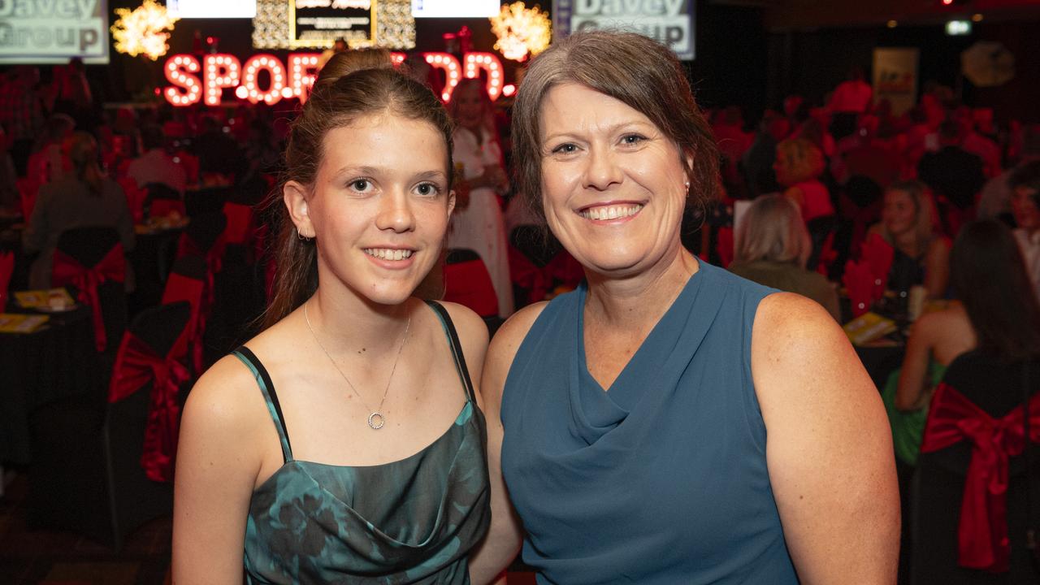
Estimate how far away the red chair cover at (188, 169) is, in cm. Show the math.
Endpoints: (179, 150), (196, 182)
Actual span ≈ 36.0 cm
Span in pixels = sqrt((196 - 179)^2 + (182 - 150)^2) = 36 px
Focal length ≈ 970 px
Depth = focal length * actual span / span in pixels = 970 * 36.0 / 36 = 970.0 cm
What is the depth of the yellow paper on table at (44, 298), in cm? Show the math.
Endpoints: (15, 303), (73, 299)
Actual span ≈ 28.7 cm
Span in pixels = sqrt((73 - 15)^2 + (303 - 299)^2) = 58 px
Depth = focal length * actual span / span in pixels = 970 * 28.7 / 58 = 480.0 cm
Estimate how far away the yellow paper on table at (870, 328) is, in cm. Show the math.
Endpoints: (850, 341), (894, 321)
Actual span ≈ 20.6 cm
Span in pixels = sqrt((894 - 850)^2 + (341 - 321)^2) = 48 px
Depth = focal length * actual span / span in pixels = 970 * 20.6 / 48 = 416.3 cm
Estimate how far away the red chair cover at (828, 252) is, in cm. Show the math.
Endpoints: (834, 229), (821, 273)
Actual span ≈ 26.5 cm
Span in pixels = sqrt((834 - 821)^2 + (273 - 229)^2) = 46 px
Depth = focal length * actual span / span in pixels = 970 * 26.5 / 46 = 558.8 cm
